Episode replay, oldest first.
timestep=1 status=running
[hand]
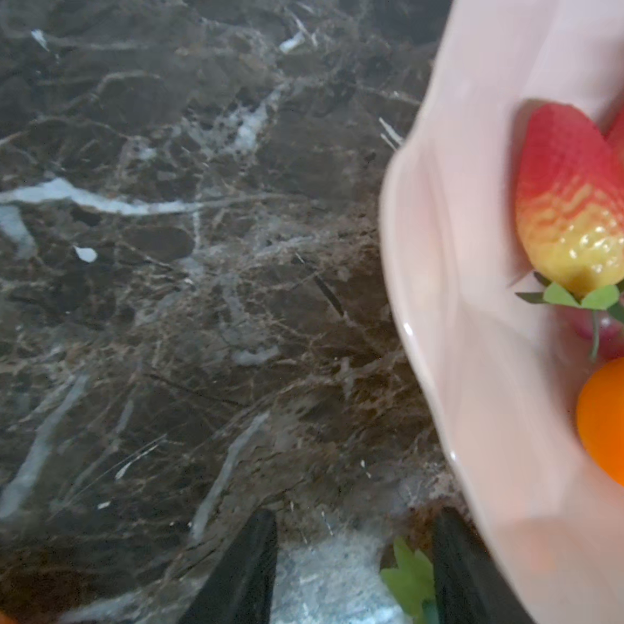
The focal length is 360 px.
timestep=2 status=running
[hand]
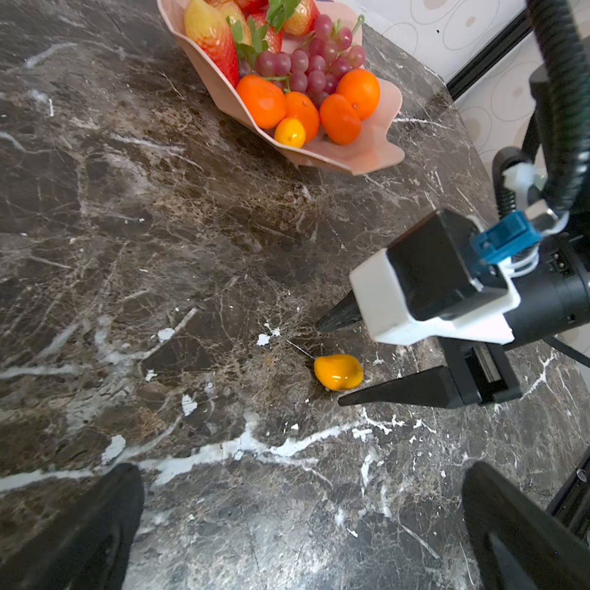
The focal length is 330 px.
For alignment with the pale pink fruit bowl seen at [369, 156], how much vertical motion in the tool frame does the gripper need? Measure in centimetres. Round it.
up 6
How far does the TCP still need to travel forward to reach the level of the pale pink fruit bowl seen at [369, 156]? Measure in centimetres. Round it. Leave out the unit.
27
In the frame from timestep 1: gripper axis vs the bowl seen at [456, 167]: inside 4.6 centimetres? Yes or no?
no
